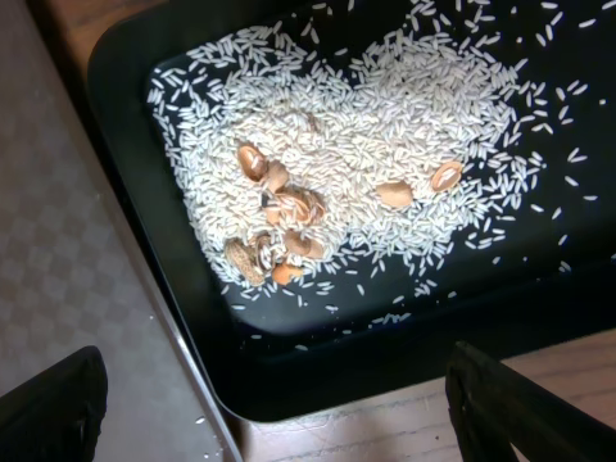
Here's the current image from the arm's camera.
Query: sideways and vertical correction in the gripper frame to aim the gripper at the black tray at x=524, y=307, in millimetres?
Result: You'd move 130 millimetres to the right and 52 millimetres down.
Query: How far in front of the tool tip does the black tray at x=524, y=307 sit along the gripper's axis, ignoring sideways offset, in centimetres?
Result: Looks like 10.4 centimetres.
